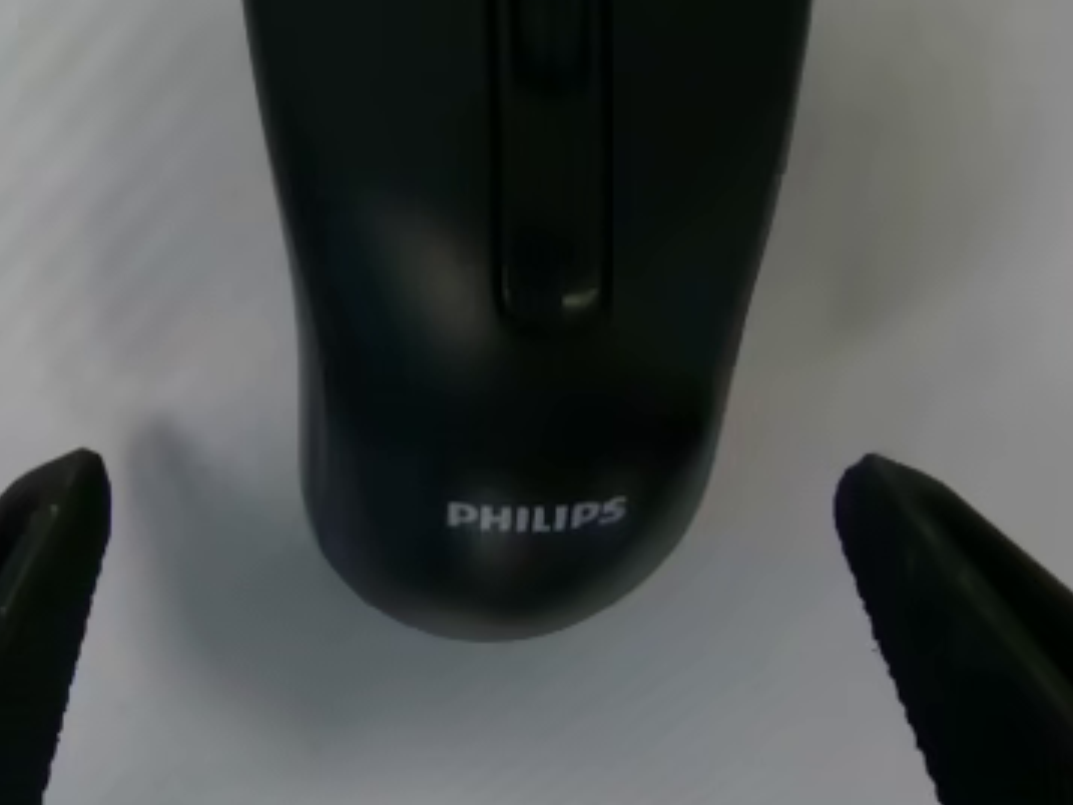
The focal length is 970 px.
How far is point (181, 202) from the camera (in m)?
0.127
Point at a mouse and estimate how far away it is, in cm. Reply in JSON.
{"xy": [524, 130], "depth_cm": 8.6}
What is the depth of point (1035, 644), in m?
0.088
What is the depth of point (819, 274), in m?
0.136
